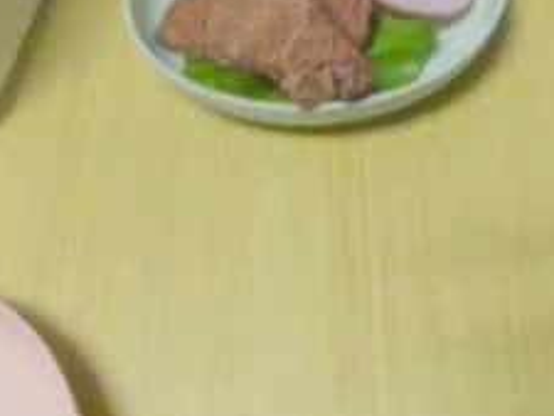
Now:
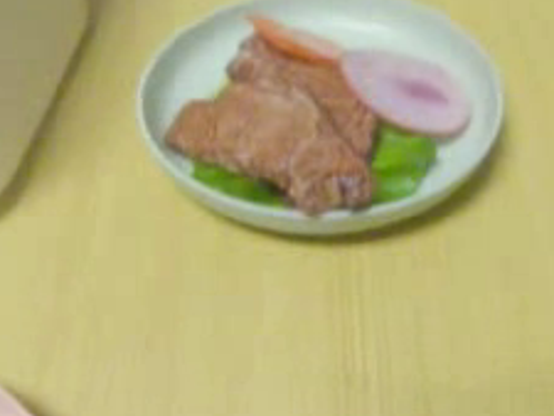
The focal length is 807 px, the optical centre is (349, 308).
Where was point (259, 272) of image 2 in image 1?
[256, 167]
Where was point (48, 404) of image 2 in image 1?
[49, 316]
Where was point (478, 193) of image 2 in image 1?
[483, 76]
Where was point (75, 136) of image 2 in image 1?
[65, 38]
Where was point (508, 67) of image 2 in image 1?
out of view
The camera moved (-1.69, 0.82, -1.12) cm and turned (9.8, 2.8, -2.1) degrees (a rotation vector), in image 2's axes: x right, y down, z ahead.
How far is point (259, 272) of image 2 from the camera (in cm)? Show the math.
Match in image 1: (256, 167)
Lens distortion: too large to triangulate
Depth by eye ≈ 40.4 cm
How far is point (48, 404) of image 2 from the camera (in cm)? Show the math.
Match in image 1: (49, 316)
Lens distortion: too large to triangulate
Depth by eye ≈ 35.4 cm
